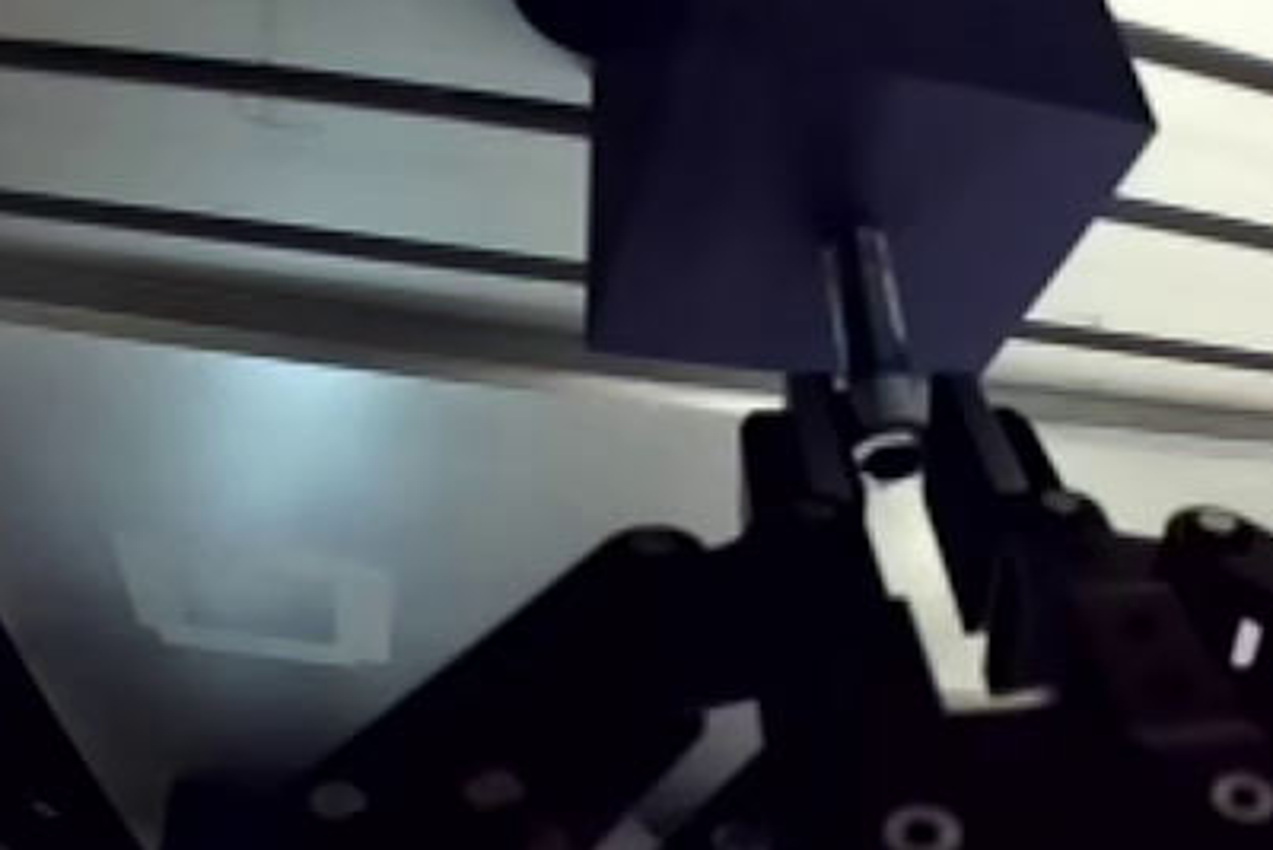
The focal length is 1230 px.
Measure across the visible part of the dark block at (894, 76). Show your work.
Actual size ≈ 9.0 cm
Opposite edges: (593, 76), (1134, 76)
Size in the image = 1134 − 593 = 541 px
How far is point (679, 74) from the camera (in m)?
0.167
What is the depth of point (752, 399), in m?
0.332
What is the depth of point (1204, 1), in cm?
24.2
